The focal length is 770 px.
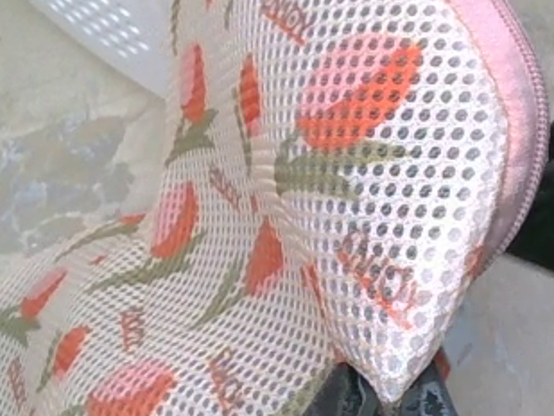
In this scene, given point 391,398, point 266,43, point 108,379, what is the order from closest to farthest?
1. point 391,398
2. point 266,43
3. point 108,379

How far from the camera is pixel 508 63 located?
129mm

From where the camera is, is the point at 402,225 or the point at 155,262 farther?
the point at 155,262

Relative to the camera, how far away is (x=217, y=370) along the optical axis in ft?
0.62

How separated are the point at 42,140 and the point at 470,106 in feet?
0.94

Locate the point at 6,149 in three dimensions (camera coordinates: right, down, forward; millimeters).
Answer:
(-119, -26, 382)

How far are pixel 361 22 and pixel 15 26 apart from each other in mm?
307

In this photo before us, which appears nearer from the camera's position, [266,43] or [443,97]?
[443,97]

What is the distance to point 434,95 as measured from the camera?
131mm

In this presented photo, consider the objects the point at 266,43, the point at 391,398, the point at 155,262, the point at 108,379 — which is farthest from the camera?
the point at 155,262

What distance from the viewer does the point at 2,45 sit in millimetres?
409

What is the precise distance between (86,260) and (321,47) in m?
0.13

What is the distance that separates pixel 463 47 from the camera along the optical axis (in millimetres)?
132

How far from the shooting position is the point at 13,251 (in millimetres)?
358

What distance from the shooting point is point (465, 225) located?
0.398 feet

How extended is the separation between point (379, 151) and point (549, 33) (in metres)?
0.27

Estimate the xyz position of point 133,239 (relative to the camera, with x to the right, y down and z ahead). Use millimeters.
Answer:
(-41, 10, 245)

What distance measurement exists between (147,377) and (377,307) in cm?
9.4

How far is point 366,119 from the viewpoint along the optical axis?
0.14m

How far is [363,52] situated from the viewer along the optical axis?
0.466 ft

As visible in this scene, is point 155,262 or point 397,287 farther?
point 155,262

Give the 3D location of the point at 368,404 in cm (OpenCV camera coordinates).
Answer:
(1.4, 3.0, 11.6)
